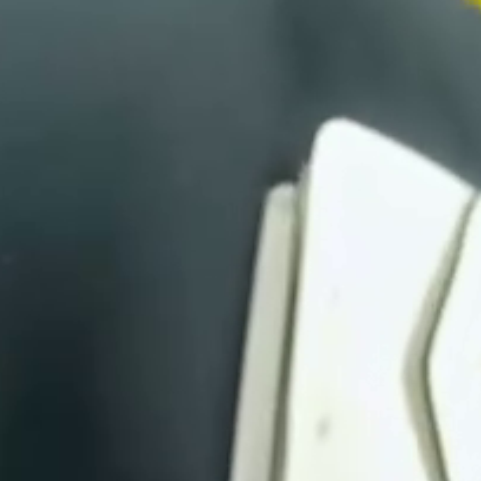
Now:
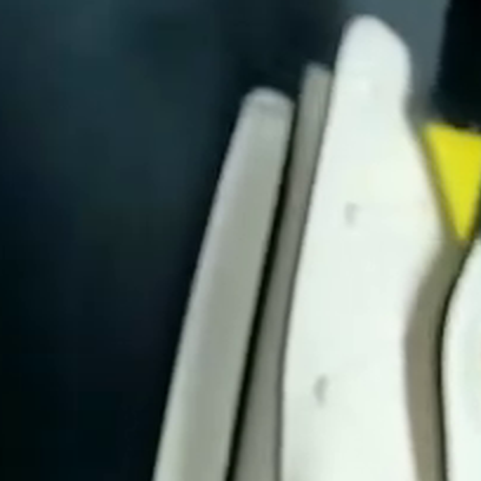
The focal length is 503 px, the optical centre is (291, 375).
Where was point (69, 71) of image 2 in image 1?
[182, 199]
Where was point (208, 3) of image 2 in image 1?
[283, 125]
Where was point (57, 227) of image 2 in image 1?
[183, 314]
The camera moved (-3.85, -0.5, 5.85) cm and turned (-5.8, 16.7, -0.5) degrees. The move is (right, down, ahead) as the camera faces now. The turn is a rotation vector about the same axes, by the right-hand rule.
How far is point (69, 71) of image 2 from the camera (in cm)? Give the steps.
In image 1: (182, 199)
Lens distortion: too large to triangulate
Estimated depth ≈ 13.2 cm
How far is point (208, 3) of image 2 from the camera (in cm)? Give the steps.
In image 1: (283, 125)
Lens distortion: too large to triangulate
Estimated depth ≈ 16.9 cm
